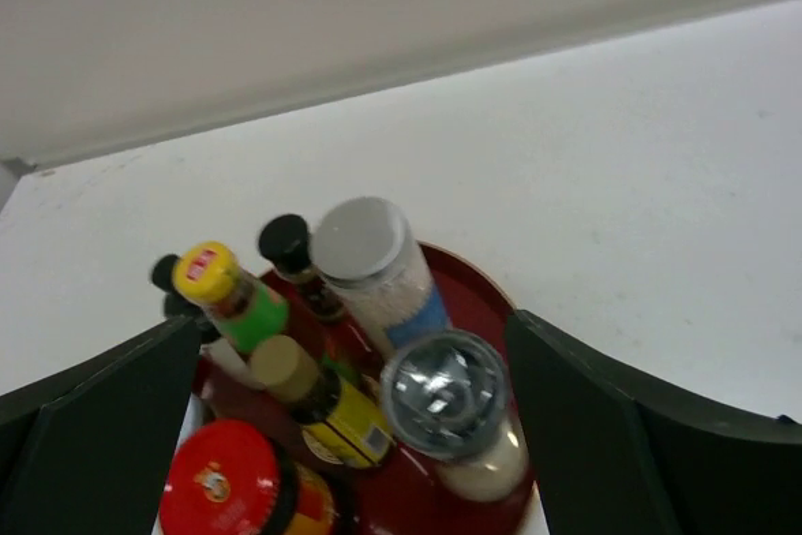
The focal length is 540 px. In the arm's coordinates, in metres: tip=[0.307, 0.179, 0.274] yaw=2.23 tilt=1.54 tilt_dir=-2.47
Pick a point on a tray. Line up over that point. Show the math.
Tray: at (418, 530)
Where the gripper would land: (452, 458)
Error right in the image: about -0.052 m
Error up in the image: about -0.004 m
Image right, in the arm's axes = (cos(yaw), sin(yaw)) = (cos(2.23), sin(2.23)) = (-0.612, 0.790)
Image up, in the arm's axes = (-sin(yaw), cos(yaw)) = (-0.790, -0.612)
Move = error right * image right + error up * image up = -0.052 * (-0.612, 0.790) + (-0.004) * (-0.790, -0.612) = (0.035, -0.039) m
Target = tip + move = (0.307, 0.179) + (0.035, -0.039) = (0.342, 0.140) m
Length of the move = sqrt(0.035^2 + (-0.039)^2) = 0.052 m
Lined up to begin with (within 0.02 m)? 0.052 >= 0.02, so no
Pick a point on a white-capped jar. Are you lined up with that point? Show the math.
White-capped jar: at (367, 254)
Where the gripper would land: (452, 458)
Error right in the image: about -0.031 m
Error up in the image: about 0.107 m
Image right, in the arm's axes = (cos(yaw), sin(yaw)) = (cos(2.23), sin(2.23)) = (-0.612, 0.790)
Image up, in the arm's axes = (-sin(yaw), cos(yaw)) = (-0.790, -0.612)
Move = error right * image right + error up * image up = -0.031 * (-0.612, 0.790) + 0.107 * (-0.790, -0.612) = (-0.066, -0.090) m
Target = tip + move = (0.307, 0.179) + (-0.066, -0.090) = (0.241, 0.089) m
Length of the move = sqrt((-0.066)^2 + (-0.090)^2) = 0.112 m
Lined up (within 0.02 m)? 0.112 >= 0.02, so no
